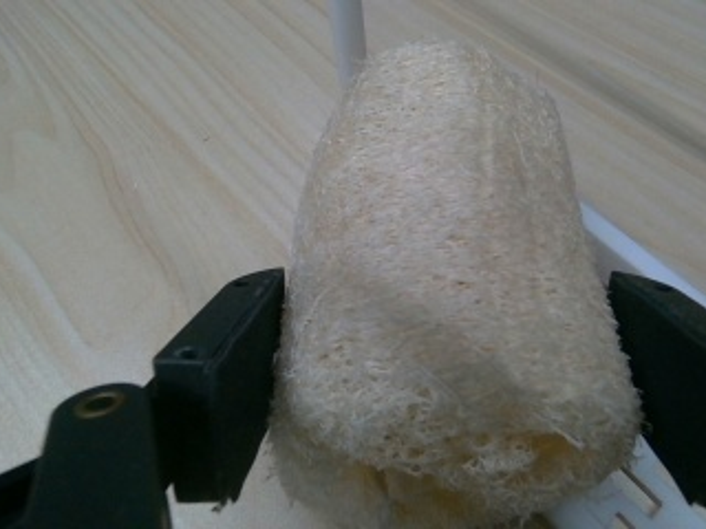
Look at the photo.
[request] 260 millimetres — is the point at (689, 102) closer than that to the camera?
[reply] Yep.
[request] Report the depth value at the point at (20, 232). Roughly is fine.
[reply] 164 millimetres.
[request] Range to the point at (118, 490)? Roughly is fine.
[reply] 51 millimetres.
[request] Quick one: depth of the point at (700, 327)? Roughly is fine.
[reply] 65 millimetres.
